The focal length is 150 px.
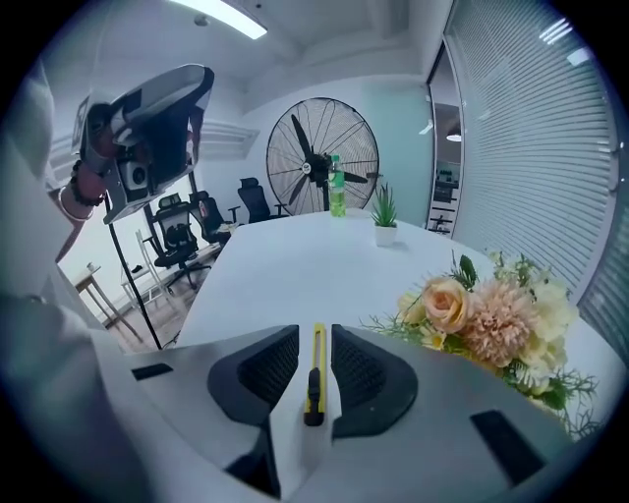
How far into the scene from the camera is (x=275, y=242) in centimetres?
41.6

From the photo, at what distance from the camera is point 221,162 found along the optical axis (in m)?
2.14

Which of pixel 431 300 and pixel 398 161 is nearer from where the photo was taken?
pixel 431 300

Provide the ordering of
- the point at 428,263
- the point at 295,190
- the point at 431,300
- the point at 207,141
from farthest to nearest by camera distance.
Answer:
1. the point at 207,141
2. the point at 295,190
3. the point at 428,263
4. the point at 431,300

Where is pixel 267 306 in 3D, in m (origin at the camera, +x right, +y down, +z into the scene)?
(-0.069, 0.077, 0.199)

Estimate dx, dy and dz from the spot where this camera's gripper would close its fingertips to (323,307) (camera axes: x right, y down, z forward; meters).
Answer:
(0.017, 0.021, 0.083)

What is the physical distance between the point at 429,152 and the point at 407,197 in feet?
2.26

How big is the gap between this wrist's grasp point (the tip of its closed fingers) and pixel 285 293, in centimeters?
12.3

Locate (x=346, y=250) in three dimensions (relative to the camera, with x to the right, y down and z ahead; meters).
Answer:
(0.068, -0.005, 0.331)

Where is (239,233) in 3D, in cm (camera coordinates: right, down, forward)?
(-30.0, -7.3, 53.6)

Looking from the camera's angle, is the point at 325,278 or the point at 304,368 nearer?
the point at 304,368

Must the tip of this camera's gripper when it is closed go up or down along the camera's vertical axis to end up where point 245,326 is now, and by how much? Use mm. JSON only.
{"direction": "down", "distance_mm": 43}

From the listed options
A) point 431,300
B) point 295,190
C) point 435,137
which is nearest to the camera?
point 431,300

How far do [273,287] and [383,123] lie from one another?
2.33m

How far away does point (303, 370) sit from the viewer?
0.12 meters

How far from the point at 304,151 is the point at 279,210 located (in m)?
1.81

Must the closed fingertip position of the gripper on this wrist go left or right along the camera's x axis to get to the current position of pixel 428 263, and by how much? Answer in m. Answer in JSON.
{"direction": "right", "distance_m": 0.221}

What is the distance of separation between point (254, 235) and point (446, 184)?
2520mm

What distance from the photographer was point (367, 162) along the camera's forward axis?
2.106 ft

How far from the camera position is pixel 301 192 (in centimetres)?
98.4

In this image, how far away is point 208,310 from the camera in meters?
0.19

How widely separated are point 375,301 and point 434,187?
2398 mm

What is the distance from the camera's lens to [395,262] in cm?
26.3

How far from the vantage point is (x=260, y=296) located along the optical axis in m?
0.22

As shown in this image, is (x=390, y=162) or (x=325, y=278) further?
(x=390, y=162)

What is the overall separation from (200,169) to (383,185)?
9.238 feet

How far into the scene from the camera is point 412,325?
0.386 ft
